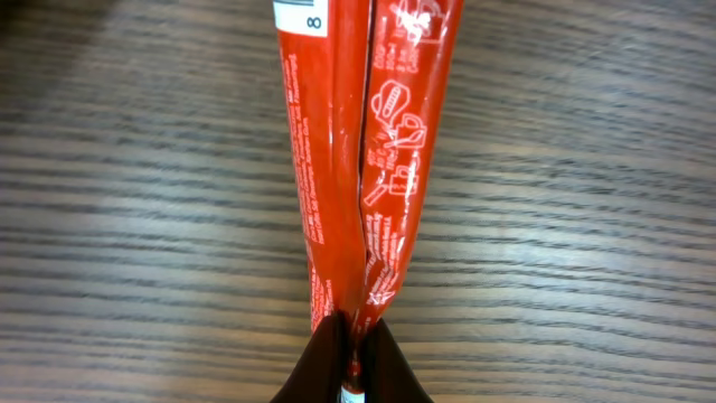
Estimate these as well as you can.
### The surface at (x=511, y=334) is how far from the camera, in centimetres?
12.6

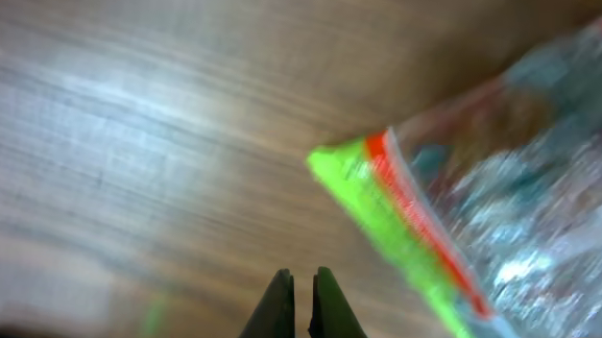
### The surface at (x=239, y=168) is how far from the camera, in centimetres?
14.4

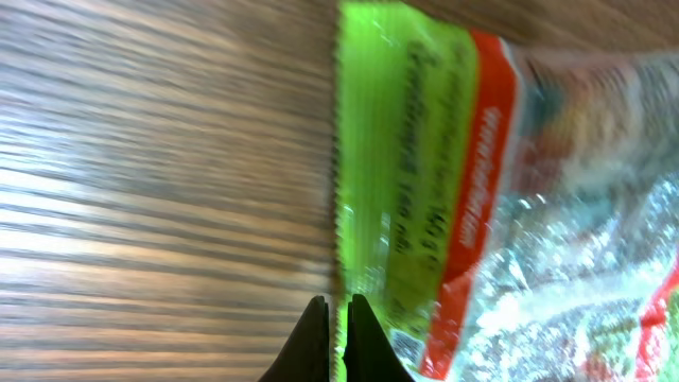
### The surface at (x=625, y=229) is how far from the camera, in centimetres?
9.7

